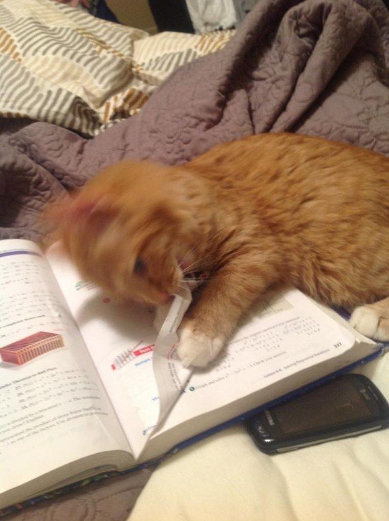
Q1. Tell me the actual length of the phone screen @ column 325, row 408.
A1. 2.8 inches

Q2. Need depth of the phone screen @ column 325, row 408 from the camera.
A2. 13.9 inches

